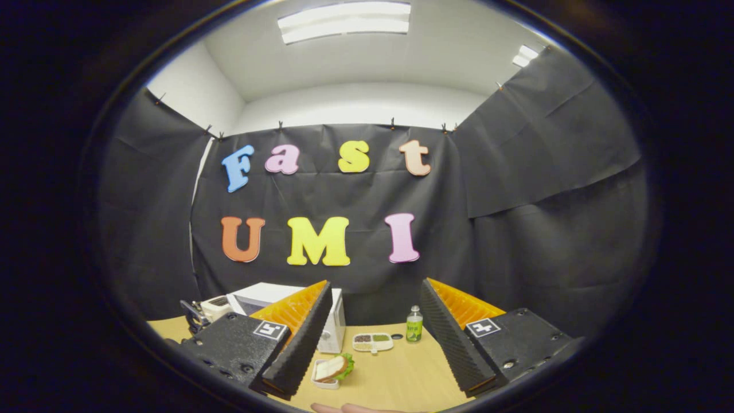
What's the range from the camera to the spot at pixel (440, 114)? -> It's about 1.592 meters away.
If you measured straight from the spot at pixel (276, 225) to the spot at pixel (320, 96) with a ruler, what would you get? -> Best guess: 1.586 meters.
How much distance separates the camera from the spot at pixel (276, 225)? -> 0.965 meters from the camera.
